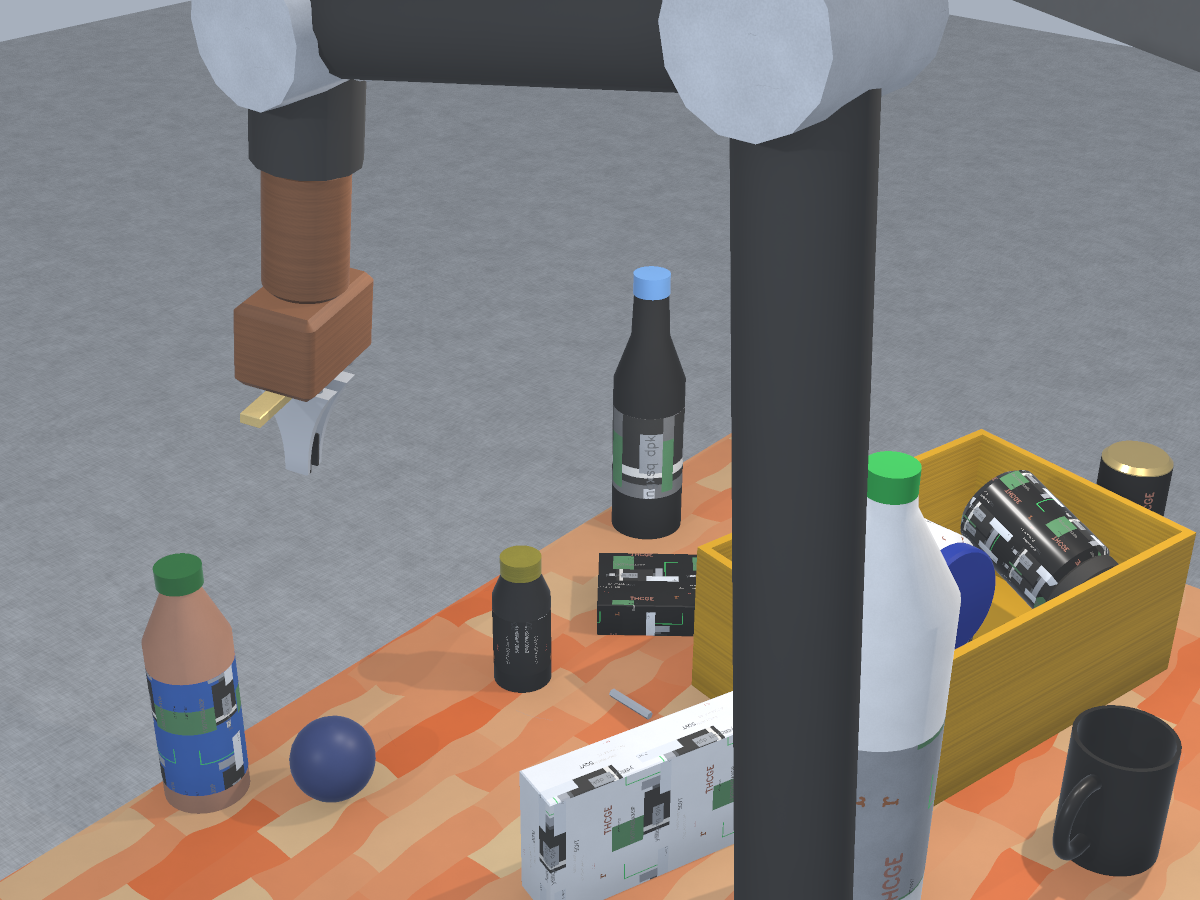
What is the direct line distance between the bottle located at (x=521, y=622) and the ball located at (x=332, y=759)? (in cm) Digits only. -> 17.8
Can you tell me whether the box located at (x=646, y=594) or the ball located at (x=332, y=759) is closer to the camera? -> ball
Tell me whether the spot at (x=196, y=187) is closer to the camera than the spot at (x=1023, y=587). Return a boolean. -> False
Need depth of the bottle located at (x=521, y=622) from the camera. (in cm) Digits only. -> 116.1
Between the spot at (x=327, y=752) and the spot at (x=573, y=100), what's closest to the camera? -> spot at (x=327, y=752)
